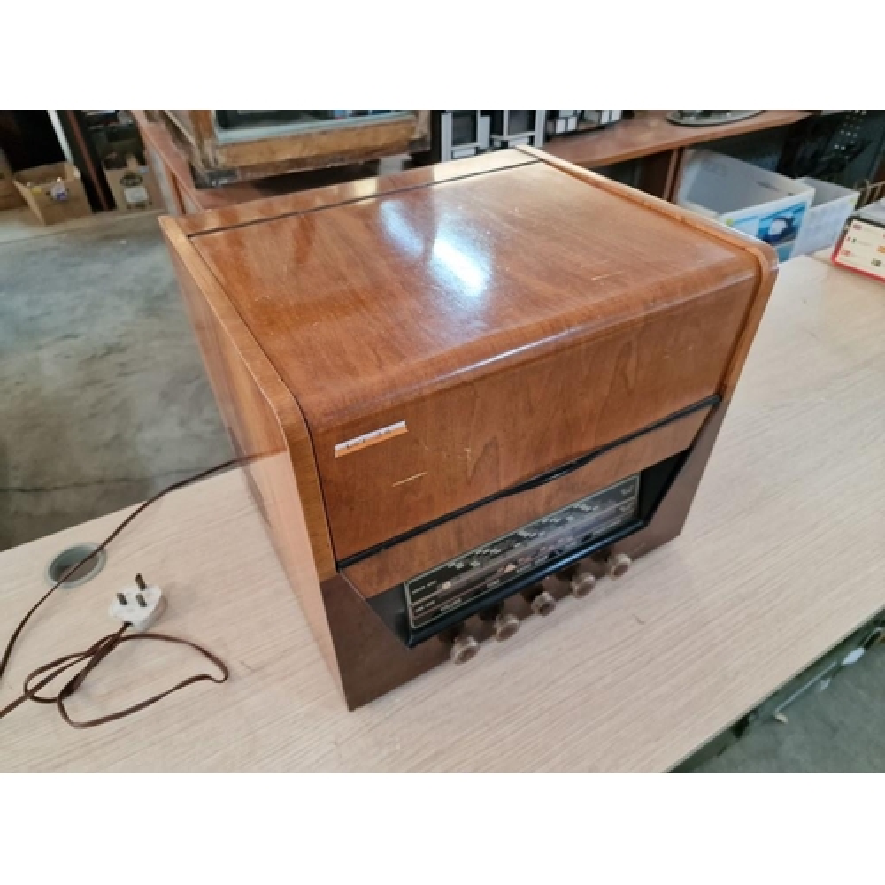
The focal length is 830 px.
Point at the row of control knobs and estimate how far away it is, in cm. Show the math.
Location: (538, 607)
Edges: (450, 655), (629, 558)
Apparent size = √((629 − 450)² + (655 − 558)²) = 204 px
Real size ≈ 18.8 cm
Depth = focal length × real size ÷ apparent size = 830 × 18.8 ÷ 204 = 76.5 cm
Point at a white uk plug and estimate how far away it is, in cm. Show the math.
Location: (138, 606)
Edges: (110, 615), (163, 597)
Apparent size = √((163 − 110)² + (615 − 597)²) = 56 px
Real size ≈ 5.5 cm
Depth = focal length × real size ÷ apparent size = 830 × 5.5 ÷ 56 = 81.5 cm
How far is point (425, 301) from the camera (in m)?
0.632
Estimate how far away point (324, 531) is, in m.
0.590
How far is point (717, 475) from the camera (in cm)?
96.8
